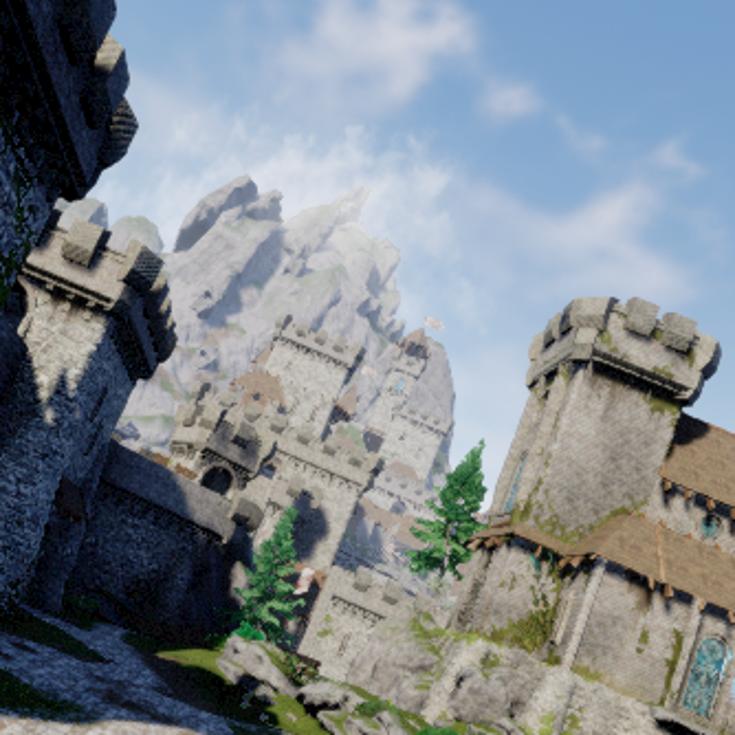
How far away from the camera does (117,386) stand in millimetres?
35450

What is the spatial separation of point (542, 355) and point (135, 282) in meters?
27.4

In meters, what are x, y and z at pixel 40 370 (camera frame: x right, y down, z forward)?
(-14.35, 0.12, 29.05)

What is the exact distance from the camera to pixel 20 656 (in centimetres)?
2091

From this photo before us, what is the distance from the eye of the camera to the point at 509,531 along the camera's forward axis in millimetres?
39141

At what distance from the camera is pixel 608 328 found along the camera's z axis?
140ft

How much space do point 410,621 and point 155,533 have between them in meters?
18.0

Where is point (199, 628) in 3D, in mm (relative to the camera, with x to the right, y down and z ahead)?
(-11391, 17676, 44581)

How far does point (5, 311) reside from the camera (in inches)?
1423

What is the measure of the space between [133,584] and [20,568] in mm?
18479

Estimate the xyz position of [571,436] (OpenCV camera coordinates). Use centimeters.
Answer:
(1071, 411, 4115)

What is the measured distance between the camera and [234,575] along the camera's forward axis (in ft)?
160

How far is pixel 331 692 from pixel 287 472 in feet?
144

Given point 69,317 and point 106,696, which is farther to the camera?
point 69,317

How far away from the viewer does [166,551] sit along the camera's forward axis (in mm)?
45780

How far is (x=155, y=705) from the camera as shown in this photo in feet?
71.2

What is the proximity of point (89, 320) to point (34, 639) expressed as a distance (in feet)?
45.4

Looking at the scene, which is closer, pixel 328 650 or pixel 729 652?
pixel 729 652

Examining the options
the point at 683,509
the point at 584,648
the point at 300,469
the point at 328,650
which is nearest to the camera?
the point at 584,648

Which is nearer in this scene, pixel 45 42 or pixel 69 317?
pixel 45 42

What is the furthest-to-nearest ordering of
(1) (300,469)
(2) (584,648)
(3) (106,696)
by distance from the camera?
(1) (300,469)
(2) (584,648)
(3) (106,696)

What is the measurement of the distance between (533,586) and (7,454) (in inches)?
1074

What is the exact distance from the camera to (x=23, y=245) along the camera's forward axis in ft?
63.9
